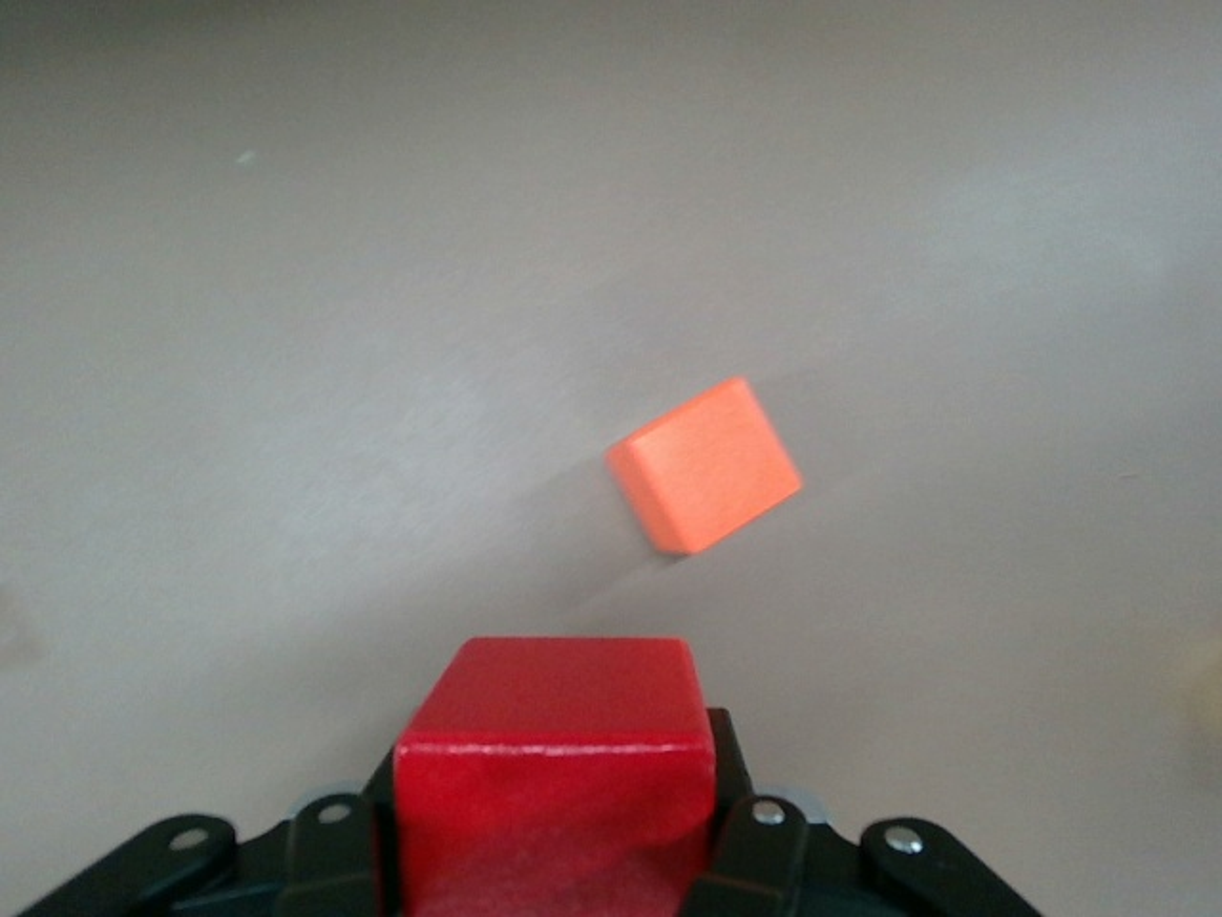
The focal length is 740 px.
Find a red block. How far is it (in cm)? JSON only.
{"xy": [554, 763], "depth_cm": 11.3}
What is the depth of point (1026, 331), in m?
0.365
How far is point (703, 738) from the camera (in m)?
0.116
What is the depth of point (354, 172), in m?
0.301
